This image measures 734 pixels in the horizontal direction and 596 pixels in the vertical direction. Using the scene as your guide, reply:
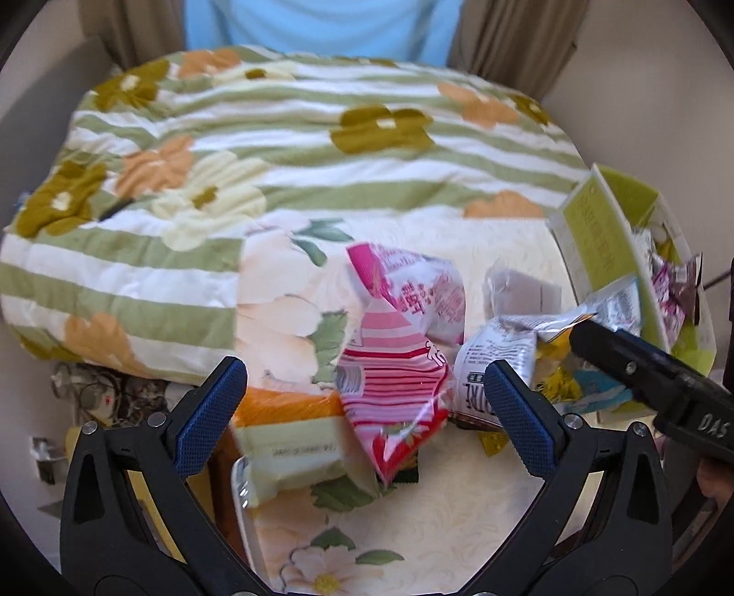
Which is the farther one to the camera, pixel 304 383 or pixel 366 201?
pixel 366 201

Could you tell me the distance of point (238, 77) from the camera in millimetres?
709

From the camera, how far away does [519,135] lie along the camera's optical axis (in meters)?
0.841

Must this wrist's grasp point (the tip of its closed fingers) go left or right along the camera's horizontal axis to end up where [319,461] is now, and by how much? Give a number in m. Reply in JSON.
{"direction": "left", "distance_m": 0.033}

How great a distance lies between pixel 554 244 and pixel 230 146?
0.782m

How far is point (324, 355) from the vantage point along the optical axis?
0.868ft

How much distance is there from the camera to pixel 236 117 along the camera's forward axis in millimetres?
675

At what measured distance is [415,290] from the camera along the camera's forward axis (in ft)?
0.773

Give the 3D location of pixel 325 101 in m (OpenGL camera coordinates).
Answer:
(-0.124, 0.551, -0.731)

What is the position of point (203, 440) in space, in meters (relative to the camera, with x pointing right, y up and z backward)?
(-0.053, -0.052, -0.070)

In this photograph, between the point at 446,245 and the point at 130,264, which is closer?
the point at 446,245

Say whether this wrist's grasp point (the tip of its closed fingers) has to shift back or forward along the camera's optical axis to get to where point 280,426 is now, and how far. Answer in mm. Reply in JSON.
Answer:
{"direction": "forward", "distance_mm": 53}

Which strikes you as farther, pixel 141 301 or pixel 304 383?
pixel 141 301

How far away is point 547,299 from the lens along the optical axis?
0.924 feet

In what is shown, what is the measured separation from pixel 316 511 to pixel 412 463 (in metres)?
0.104

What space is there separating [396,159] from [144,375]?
83.1 centimetres

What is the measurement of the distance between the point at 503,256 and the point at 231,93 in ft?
2.920

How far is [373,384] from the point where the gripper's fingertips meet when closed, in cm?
4.1

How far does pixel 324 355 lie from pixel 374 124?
692mm

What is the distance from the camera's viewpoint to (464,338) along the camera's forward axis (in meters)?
0.291

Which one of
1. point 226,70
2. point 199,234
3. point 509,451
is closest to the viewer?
point 509,451

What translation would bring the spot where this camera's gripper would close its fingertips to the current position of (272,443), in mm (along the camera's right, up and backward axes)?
(-70, -86, -47)

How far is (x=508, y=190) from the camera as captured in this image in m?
0.703

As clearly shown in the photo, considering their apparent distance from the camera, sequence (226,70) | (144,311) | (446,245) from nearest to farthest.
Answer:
(446,245), (144,311), (226,70)

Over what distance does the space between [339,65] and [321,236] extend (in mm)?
925

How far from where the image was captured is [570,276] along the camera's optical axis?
345 mm

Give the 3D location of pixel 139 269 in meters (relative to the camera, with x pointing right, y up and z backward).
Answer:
(-0.511, 0.025, -0.484)
